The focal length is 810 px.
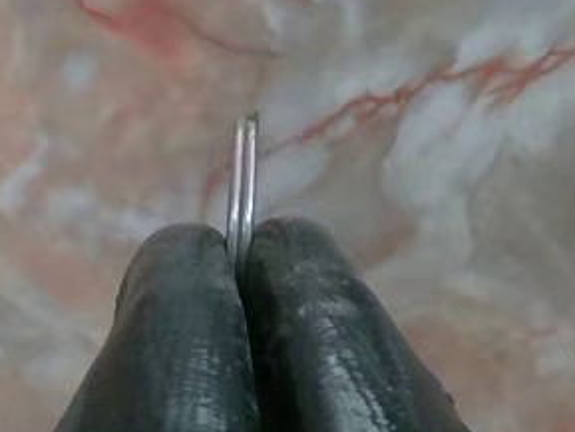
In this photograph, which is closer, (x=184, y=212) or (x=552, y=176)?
(x=184, y=212)

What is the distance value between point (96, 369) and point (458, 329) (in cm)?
34.8

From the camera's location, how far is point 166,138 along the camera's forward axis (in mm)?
290

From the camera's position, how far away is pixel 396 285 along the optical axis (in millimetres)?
369

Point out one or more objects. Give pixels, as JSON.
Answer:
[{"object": "thin metal key ring", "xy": [243, 182]}]

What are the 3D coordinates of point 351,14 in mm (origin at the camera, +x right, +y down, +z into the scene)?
(22, -74, 307)

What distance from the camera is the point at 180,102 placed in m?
0.288

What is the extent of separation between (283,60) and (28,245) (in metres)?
0.116

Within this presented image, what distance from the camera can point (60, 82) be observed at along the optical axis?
0.868ft

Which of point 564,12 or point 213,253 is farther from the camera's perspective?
point 564,12

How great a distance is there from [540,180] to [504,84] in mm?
55

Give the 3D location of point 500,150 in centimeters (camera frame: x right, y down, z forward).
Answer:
(9.1, -2.8, 36.7)

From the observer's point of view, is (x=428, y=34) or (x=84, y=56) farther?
(x=428, y=34)

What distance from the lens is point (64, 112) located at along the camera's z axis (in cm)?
26.9

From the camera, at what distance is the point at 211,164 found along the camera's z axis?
303 millimetres

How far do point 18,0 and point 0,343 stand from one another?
4.93 inches

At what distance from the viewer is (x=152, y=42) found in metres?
0.275

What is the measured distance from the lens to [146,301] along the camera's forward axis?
70 mm
